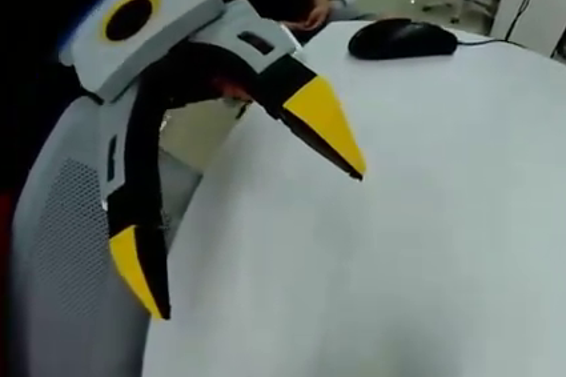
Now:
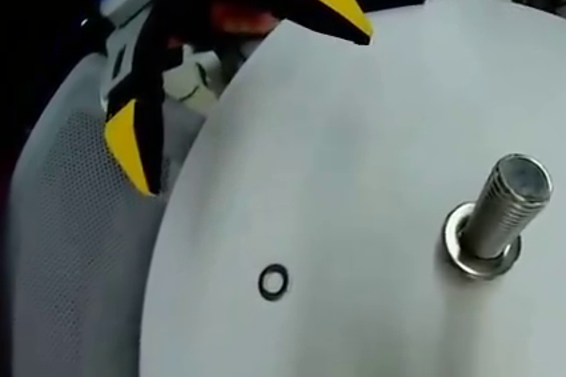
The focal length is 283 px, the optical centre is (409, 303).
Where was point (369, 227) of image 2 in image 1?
[332, 372]
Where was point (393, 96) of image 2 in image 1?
[382, 211]
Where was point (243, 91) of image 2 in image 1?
[239, 153]
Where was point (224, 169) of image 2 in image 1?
[212, 260]
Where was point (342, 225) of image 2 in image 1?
[310, 365]
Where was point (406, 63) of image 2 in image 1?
[408, 156]
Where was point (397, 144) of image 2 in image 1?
[372, 283]
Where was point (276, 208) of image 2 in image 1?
[255, 328]
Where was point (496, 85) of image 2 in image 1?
[499, 203]
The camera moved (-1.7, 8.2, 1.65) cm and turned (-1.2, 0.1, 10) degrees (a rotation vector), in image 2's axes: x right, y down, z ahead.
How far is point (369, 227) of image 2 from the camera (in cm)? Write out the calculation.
Match in image 1: (332, 372)
Lens distortion: small
With the camera's turn undone = (332, 372) rotated by (1.2, -0.1, -10) degrees = (344, 378)
Disparity in y = 378 − 227 = 151 px
Pixels from centre = 378 − 303 = 75 px
Depth = (focal length × move down − pixels from centre × move ahead) / disparity = (283 × 8.2 − 75 × 1.65) / 151 = (2320.6 − 123.75) / 151 = 2196.85 / 151 = 14.5 cm
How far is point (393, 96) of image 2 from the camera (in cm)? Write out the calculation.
Match in image 1: (382, 211)
Lens distortion: too large to triangulate
Estimated depth ≈ 15.4 cm
